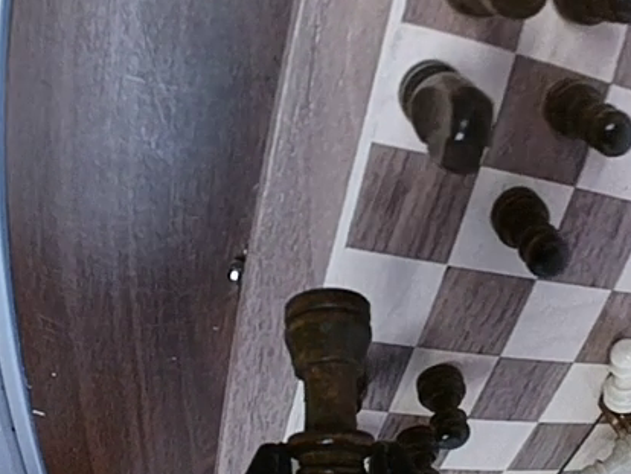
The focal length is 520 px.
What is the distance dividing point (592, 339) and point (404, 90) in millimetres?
110

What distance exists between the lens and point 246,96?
145 millimetres

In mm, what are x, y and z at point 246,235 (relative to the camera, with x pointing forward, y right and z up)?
(167, -22, 0)

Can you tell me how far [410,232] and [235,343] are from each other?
0.211ft

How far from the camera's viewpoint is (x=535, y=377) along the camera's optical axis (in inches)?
6.50

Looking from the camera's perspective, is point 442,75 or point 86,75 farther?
point 86,75

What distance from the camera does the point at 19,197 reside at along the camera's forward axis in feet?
0.528

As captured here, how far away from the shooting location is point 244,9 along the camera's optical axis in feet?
0.436

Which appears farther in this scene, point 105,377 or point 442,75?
point 105,377

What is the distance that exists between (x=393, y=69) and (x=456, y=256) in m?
0.056

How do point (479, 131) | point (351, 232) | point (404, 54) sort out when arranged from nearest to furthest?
point (479, 131), point (404, 54), point (351, 232)

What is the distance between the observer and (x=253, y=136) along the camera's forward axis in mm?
151

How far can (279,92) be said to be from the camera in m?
0.122

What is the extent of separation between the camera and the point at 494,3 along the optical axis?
0.083 metres

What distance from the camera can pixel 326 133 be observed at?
126 mm

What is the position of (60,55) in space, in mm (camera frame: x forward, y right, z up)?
(138, -79, 54)

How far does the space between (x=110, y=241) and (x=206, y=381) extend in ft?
0.226

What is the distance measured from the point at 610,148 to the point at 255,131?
9.8 cm

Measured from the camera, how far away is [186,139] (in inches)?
5.96

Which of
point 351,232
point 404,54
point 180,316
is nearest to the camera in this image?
point 404,54

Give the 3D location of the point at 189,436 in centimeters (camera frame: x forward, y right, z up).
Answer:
(21.6, -5.6, -9.0)

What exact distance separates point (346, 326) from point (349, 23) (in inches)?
2.68

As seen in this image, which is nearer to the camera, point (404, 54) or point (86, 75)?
point (404, 54)
